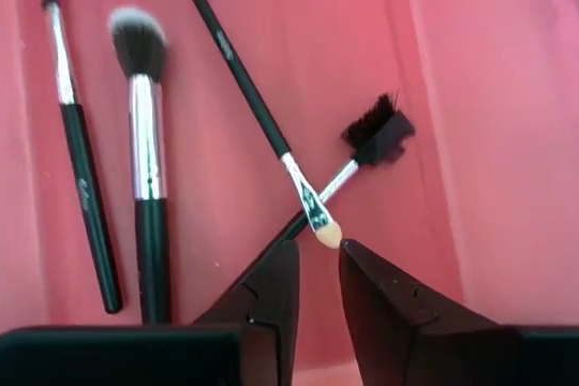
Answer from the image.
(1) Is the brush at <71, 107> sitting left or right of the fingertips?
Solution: Left.
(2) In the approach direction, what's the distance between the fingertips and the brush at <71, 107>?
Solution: 4cm.
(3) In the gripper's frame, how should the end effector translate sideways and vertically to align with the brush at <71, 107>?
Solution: 10cm left, 4cm up.
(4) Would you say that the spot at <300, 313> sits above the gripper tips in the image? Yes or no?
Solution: No.
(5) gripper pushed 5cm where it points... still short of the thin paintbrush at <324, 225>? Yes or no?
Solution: No.
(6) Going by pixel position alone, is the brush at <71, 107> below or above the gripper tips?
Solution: Above.
